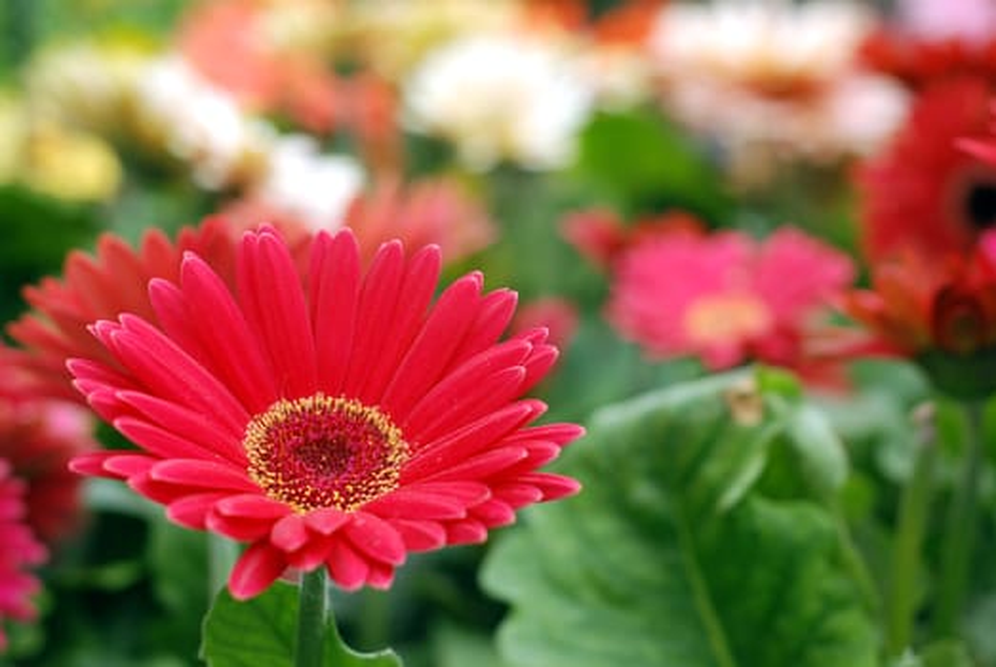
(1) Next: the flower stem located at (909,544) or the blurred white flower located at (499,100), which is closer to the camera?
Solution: flower stem
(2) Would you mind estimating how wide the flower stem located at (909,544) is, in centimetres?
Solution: 0.7
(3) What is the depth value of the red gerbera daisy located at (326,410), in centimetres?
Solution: 50.3
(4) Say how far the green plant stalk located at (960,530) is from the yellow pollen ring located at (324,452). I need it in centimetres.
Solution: 20.3
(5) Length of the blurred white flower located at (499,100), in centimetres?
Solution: 7.5
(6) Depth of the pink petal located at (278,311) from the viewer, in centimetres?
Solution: 49.0
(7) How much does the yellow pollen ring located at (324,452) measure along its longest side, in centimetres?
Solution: 3.2
